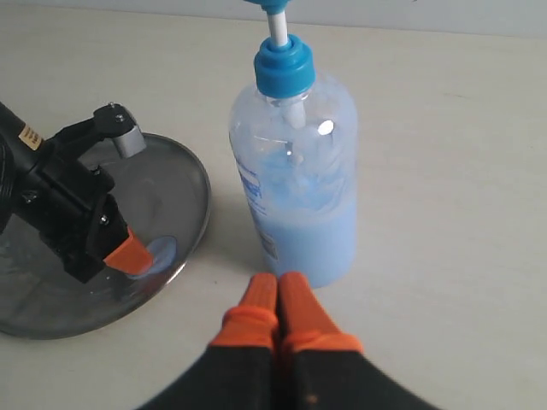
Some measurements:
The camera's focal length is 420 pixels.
Which is closer to the camera if you compare pixel (520, 376) and the bottle near (295, 171)?
bottle near (295, 171)
I want to know how far the plate near (180, 179) is from the camera. Use centimeters. Just the number.
48.2
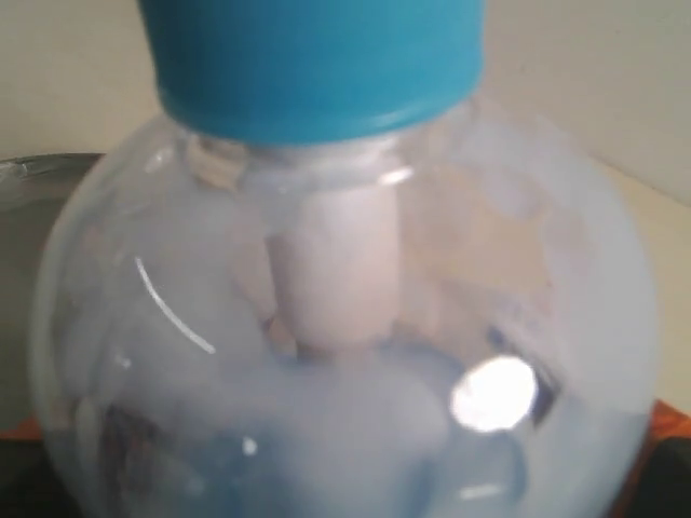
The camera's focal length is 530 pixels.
Which is closer to the camera if you compare pixel (32, 387) and pixel (595, 272)?
pixel (32, 387)
I want to know how far pixel (659, 139) is from the camera. Use centimeters. Just the number.
43.3
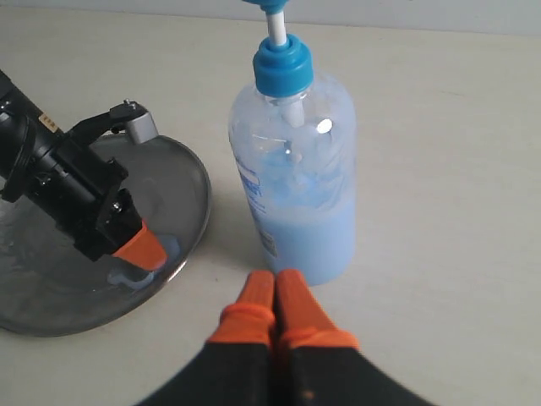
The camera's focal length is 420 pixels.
Which is closer to the camera if you compare pixel (35, 348) and the bottle near (296, 187)?
bottle near (296, 187)
I want to know how far pixel (154, 81) is from the camera. Use centimeters. Just the number.
62.7
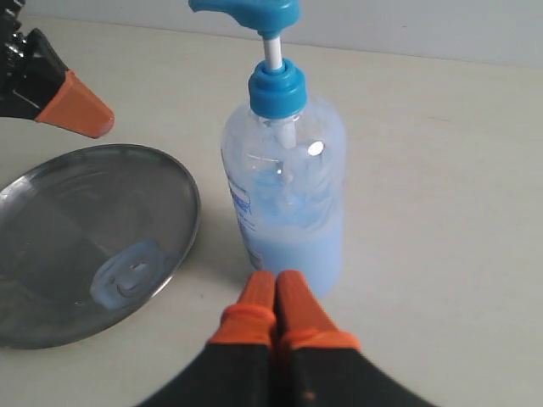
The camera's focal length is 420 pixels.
Which is closer to the camera if you compare the plate near (58, 220) and the bottle near (289, 195)?
bottle
I want to know how far pixel (505, 221) is from the camera. Use centimeters. Just the number.
42.1
